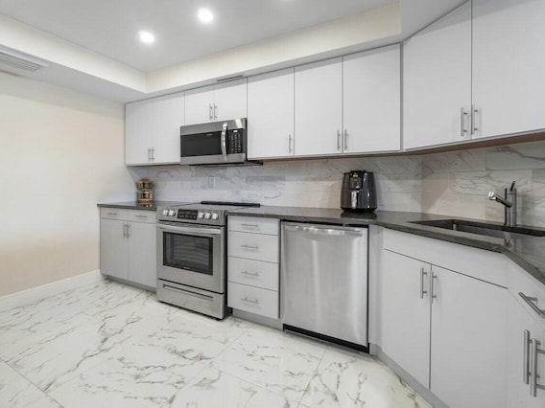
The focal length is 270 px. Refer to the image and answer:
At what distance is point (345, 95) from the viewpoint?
7.45ft

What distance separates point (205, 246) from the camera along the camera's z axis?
2500 millimetres

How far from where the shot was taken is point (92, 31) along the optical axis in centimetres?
228

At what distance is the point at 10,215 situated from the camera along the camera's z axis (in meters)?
2.53

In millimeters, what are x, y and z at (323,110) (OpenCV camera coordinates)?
(438, -808, 2360)

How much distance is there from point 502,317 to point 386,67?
71.0 inches

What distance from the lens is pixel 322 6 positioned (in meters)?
2.02

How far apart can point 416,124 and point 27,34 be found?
316cm

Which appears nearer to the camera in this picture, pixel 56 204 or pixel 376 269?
pixel 376 269

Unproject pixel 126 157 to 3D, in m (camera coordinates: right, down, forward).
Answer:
(-1.96, -0.62, 3.56)

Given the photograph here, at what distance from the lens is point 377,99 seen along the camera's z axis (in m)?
2.16

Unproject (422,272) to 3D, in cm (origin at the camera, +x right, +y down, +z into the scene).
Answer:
(82, 38, 152)

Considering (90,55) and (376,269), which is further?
(90,55)

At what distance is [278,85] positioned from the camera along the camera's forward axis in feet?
8.30

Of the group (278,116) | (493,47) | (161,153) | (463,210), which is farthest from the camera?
(161,153)

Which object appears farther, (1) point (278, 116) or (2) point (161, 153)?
(2) point (161, 153)

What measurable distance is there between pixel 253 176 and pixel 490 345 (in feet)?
7.86

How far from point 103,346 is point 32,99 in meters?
2.52

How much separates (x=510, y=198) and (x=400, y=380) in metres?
1.30

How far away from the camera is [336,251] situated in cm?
199

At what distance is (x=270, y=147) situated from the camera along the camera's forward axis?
259 cm

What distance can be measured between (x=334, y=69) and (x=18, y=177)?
3.15 metres

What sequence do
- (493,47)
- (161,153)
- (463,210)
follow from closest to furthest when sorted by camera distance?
(493,47) < (463,210) < (161,153)
